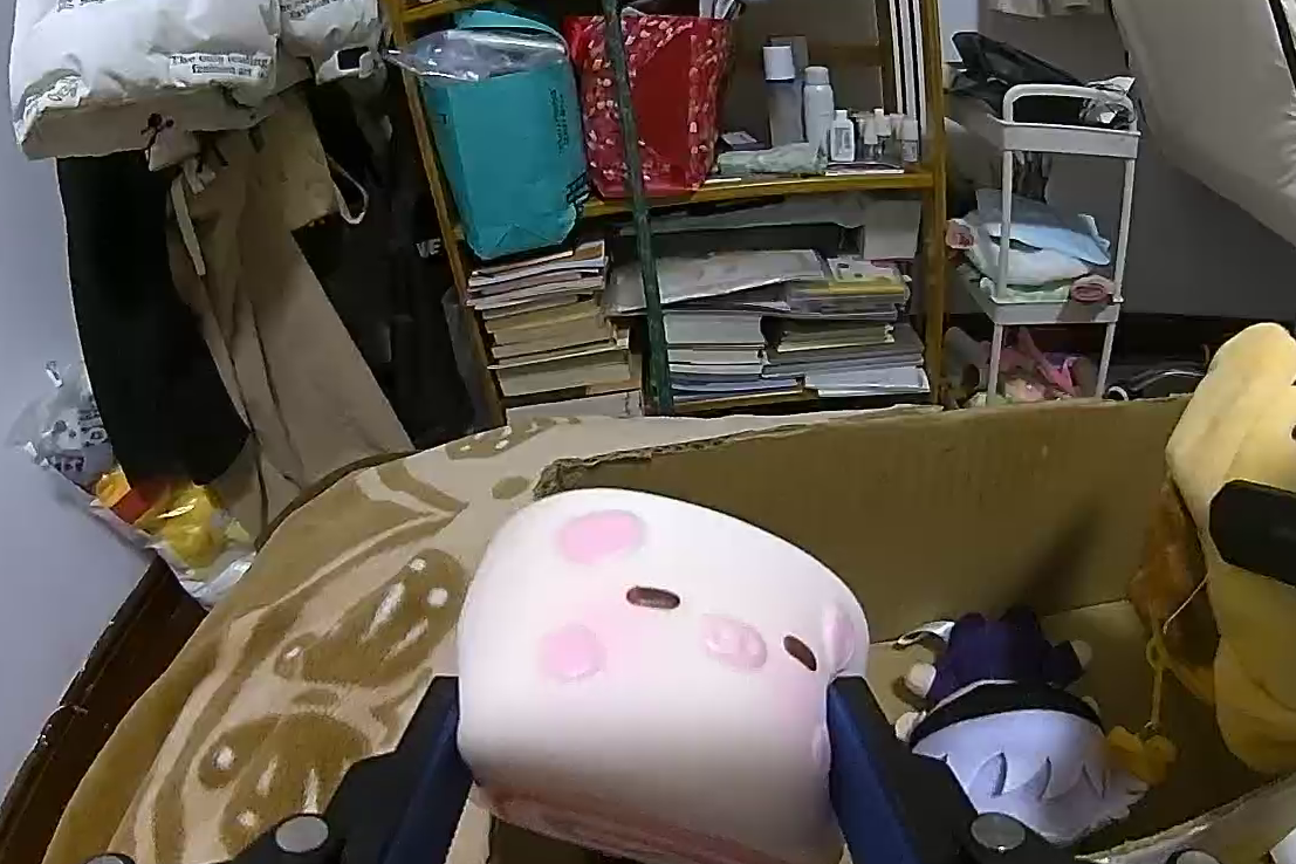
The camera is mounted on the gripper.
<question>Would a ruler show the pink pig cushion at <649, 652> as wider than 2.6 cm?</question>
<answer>yes</answer>
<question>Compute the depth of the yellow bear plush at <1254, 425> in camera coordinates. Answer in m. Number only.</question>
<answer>0.123</answer>
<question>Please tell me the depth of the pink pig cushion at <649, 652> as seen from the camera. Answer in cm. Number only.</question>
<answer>9.8</answer>
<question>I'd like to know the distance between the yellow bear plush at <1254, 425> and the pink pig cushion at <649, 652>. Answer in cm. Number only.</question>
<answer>14.8</answer>
